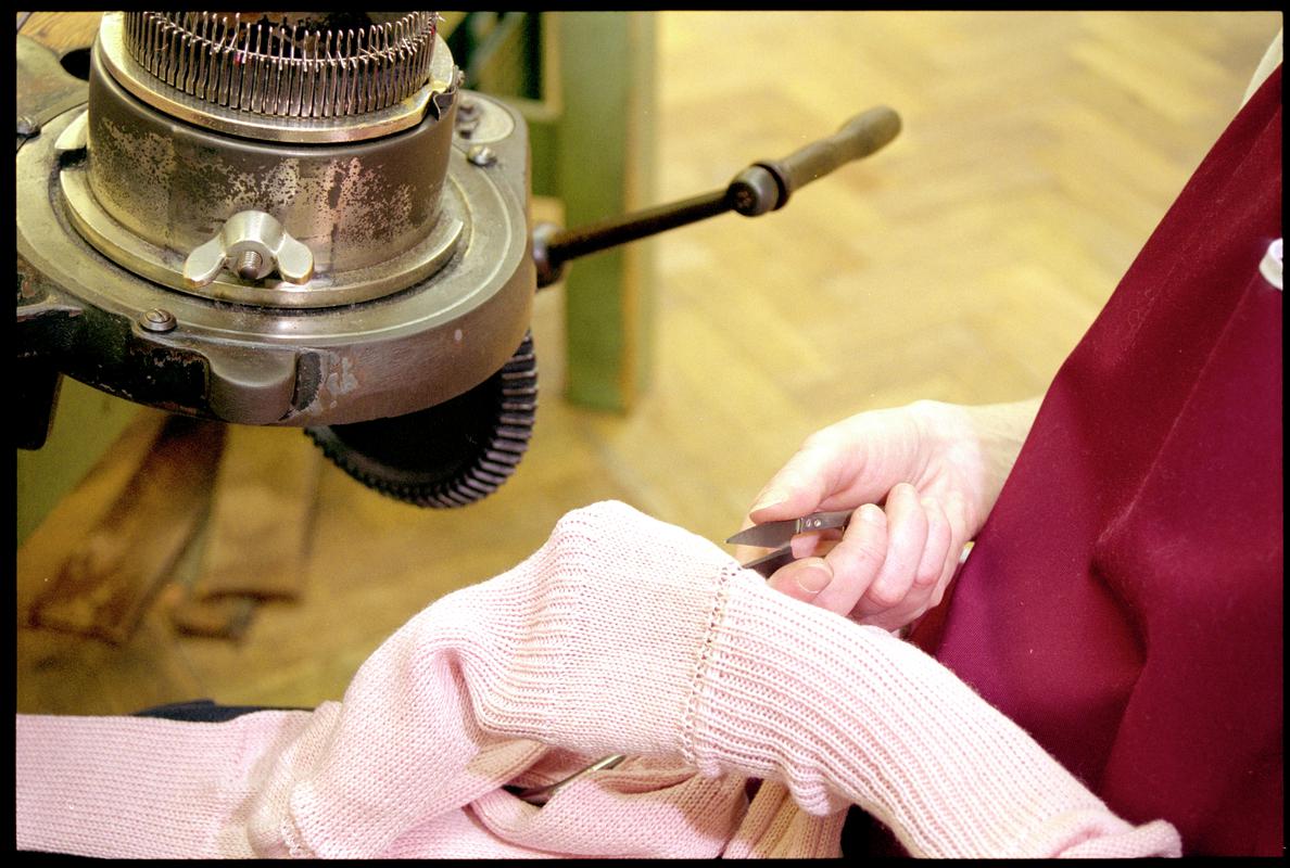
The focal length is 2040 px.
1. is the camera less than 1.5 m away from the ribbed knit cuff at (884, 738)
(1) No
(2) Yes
(2) Yes
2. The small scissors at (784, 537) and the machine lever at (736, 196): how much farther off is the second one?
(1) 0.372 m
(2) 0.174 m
(2) 0.174 m
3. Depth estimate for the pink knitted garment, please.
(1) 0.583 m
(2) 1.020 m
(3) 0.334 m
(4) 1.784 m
(2) 1.020 m
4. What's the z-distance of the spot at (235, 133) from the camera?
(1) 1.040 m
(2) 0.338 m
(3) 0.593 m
(1) 1.040 m
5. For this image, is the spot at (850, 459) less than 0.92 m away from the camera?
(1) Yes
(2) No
(2) No
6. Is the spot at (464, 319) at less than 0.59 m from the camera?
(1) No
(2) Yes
(1) No
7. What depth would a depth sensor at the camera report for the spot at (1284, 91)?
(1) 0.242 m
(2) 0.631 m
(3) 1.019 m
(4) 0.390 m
(3) 1.019 m
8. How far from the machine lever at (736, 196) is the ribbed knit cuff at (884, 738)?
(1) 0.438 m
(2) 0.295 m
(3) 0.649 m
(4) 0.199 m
(1) 0.438 m
